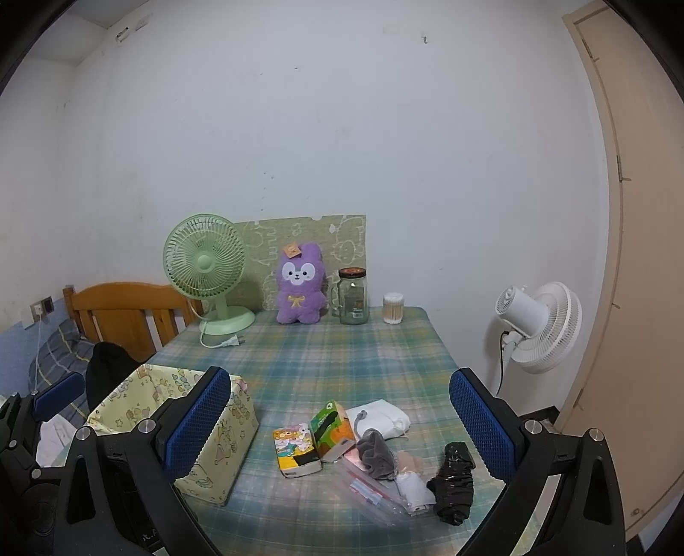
Input: Is the jar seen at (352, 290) over 0.1 m wide?
Output: no
Input: Toward which side of the frame must the fan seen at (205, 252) be moved to get to the cloth seen at (385, 418)? Say left or right.
Output: right
Input: For the cloth seen at (385, 418) to reach the small container seen at (393, 302), which depth direction relative to the camera is needed: farther or closer?
Output: farther
Input: Horizontally in the photo, is the path from the fan to the small container seen at (393, 302) to the right or to the left?
Output: right
